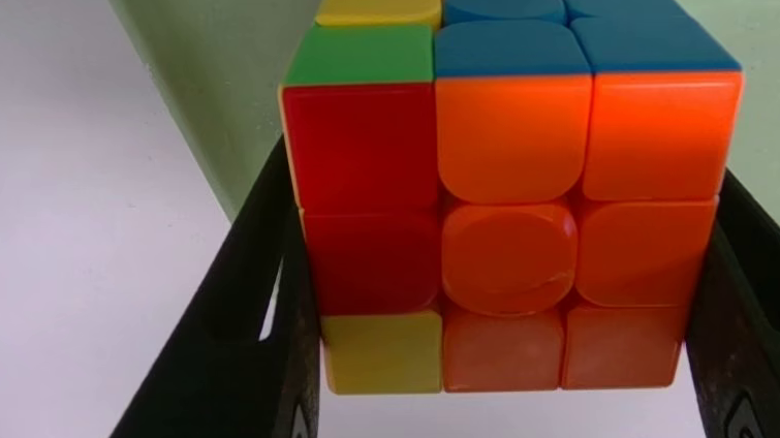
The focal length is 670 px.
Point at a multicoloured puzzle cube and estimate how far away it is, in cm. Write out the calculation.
Pixel: (512, 88)
Edges: (291, 169), (723, 169)
Apparent size = 723 - 291 = 432 px
Actual size: about 6.1 cm
Distance from the camera = focal length * actual size / apparent size = 670 * 6.1 / 432 = 9.5 cm
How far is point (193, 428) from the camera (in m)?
0.072
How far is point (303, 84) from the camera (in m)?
0.088
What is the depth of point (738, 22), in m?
0.129
